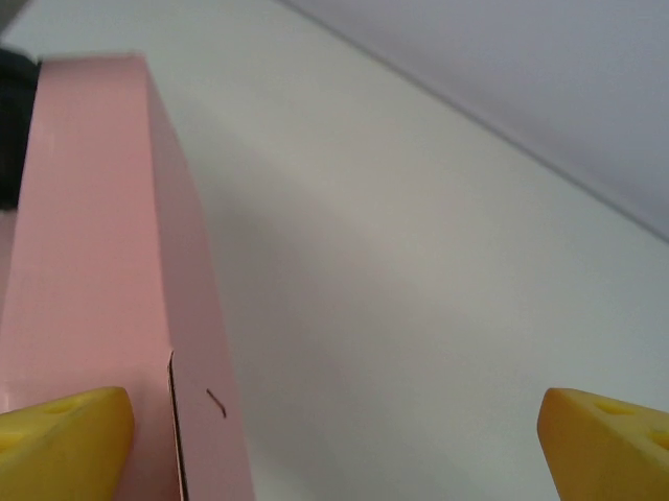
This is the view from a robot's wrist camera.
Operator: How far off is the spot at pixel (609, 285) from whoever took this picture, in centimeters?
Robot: Approximately 45.3 cm
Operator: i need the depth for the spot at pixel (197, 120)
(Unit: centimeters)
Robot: Approximately 45.1 cm
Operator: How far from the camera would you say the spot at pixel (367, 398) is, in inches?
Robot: Approximately 12.5 in
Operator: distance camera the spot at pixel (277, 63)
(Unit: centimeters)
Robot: Approximately 55.0 cm
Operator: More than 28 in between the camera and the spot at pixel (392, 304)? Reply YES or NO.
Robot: NO
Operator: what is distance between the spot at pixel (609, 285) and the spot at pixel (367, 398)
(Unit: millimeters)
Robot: Approximately 322 mm
